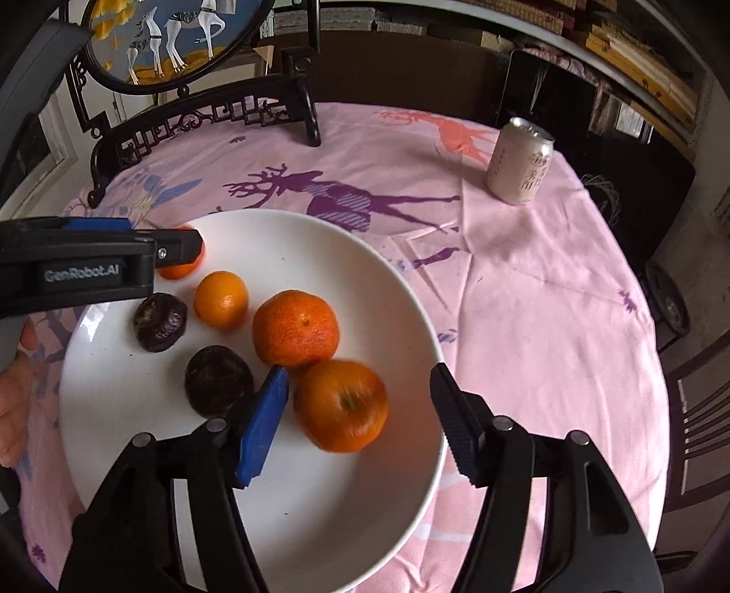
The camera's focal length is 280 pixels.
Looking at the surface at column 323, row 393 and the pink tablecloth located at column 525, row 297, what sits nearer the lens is the surface at column 323, row 393.
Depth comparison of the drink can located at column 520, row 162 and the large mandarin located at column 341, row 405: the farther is the drink can.
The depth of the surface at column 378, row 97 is 31.3 in.
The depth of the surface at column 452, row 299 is 7.4 in.
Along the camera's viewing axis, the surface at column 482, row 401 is 3.4 in out.
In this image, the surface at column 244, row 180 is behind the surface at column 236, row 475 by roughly 8.1 in.
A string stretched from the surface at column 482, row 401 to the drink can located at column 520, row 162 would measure 10.0 in.
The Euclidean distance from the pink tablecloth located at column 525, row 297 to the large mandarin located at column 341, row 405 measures 6.4 in.
